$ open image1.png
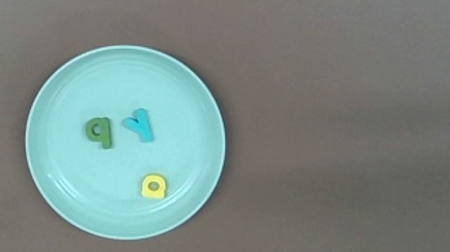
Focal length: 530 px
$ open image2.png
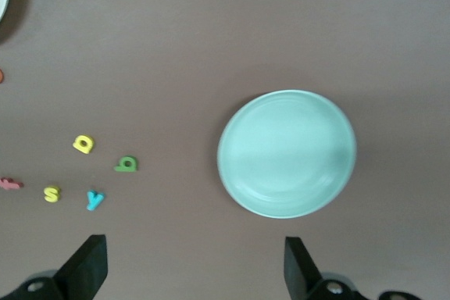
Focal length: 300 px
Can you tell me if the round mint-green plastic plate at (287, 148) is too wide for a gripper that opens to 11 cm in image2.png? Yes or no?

Yes

